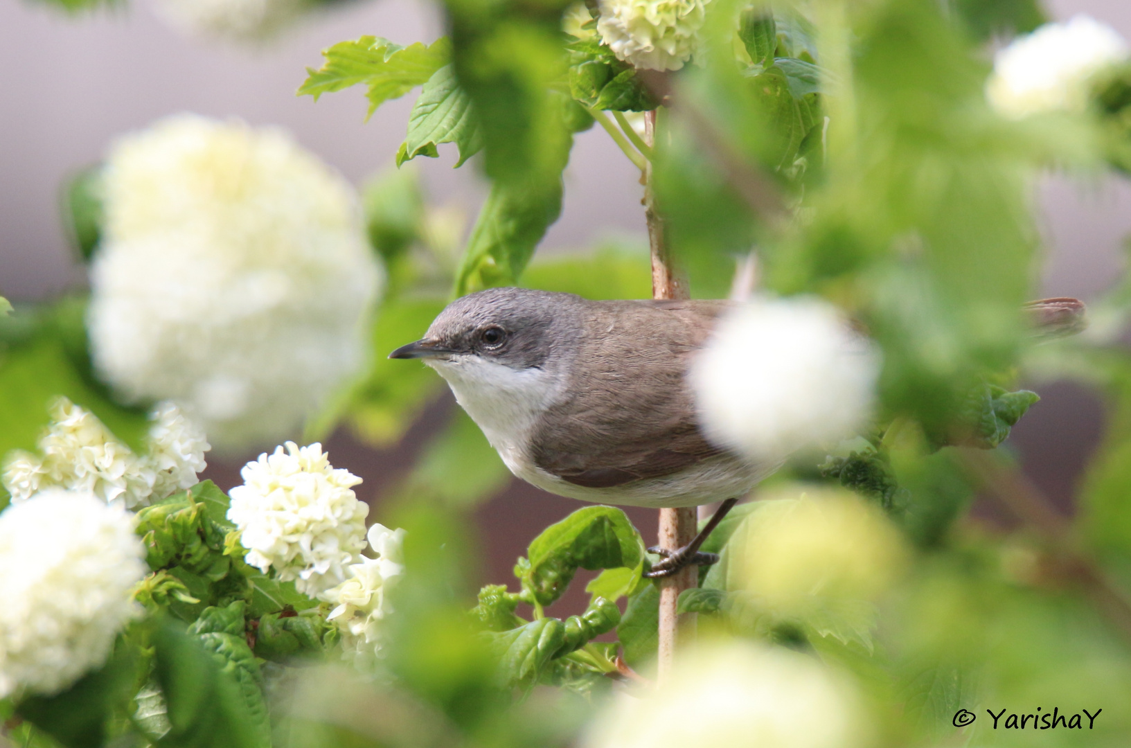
Question: Looking at this photo, what's the depth of the spot at (82,478)?
Answer: roughly 18.7 cm

Question: what depth is the bird located at (610,395) at
Answer: roughly 26.3 cm

Question: Is the spot at (12,334) or the spot at (165,528) the nearer one?
Answer: the spot at (12,334)

Question: Check: the spot at (236,285) nearer than 30 cm to camera?
Answer: yep

